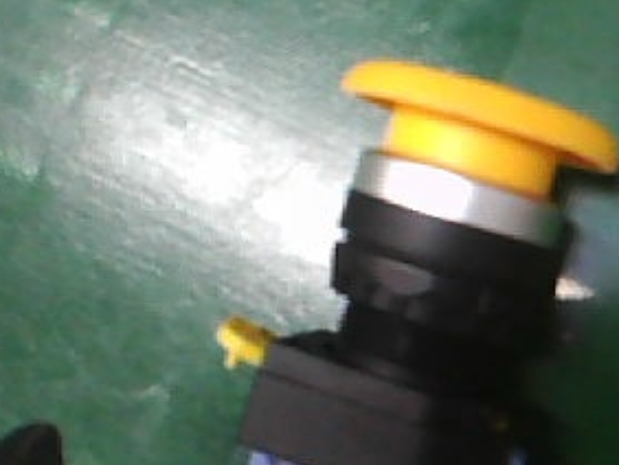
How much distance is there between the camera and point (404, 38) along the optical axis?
17.2cm

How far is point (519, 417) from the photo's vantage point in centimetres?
16.1

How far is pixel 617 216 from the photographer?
0.16 meters

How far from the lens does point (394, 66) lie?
5.71 inches

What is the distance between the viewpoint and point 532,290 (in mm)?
140

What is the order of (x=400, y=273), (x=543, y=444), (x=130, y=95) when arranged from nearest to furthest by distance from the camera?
(x=400, y=273), (x=543, y=444), (x=130, y=95)

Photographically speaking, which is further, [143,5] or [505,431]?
[143,5]

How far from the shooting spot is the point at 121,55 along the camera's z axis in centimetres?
18.4

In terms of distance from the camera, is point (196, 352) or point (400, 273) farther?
point (196, 352)

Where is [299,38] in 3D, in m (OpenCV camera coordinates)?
(-0.002, -0.032, 0.177)

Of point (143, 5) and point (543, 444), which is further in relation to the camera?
point (143, 5)

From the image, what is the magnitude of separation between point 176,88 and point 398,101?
0.162 ft

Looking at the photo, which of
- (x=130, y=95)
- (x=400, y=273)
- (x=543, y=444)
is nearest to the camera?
(x=400, y=273)

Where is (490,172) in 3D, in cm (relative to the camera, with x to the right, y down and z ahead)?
(2.4, -0.8, 14.0)

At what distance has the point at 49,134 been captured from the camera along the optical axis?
186mm

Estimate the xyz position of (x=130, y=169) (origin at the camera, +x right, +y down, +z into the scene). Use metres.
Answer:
(-0.029, -0.010, 0.182)

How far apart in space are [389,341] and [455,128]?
0.03 meters

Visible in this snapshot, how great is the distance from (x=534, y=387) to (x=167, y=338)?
0.06m

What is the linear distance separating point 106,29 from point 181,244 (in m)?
0.04

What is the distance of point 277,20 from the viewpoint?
178 mm

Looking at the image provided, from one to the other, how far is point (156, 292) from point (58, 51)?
4.5cm

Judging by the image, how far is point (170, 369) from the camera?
17.6cm

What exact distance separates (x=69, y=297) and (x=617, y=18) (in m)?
0.10
